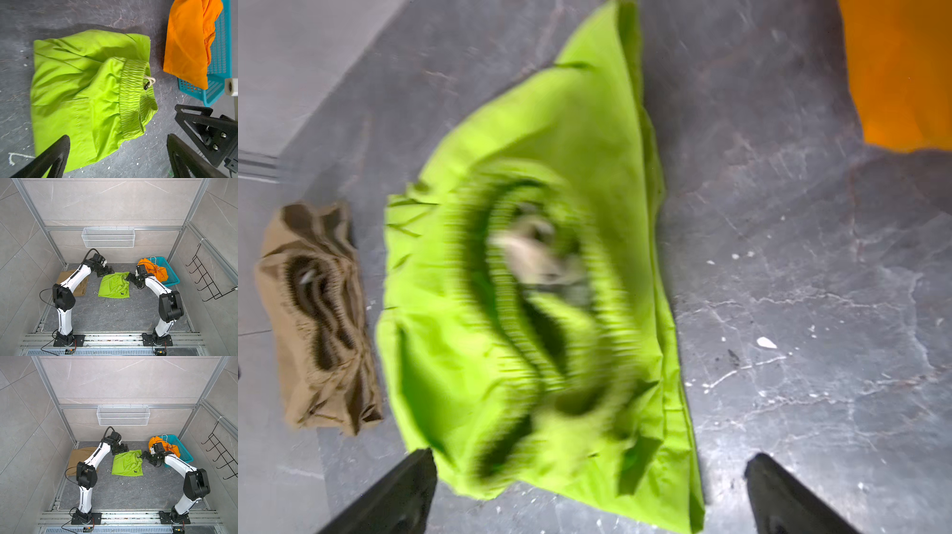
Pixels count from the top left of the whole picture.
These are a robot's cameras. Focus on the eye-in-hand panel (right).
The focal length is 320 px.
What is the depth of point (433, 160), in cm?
26.9
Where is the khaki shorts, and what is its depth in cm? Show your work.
Position in the image: (318, 320)
Edges: (295, 202), (332, 426)
Size in pixels = √((332 - 295)² + (426 - 202)²) = 227 px
Actual size ≈ 27.6 cm
Depth = focal length × actual size / size in pixels = 320 × 27.6 / 227 = 38.9 cm
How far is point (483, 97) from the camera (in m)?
0.27
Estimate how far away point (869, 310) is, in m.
0.15
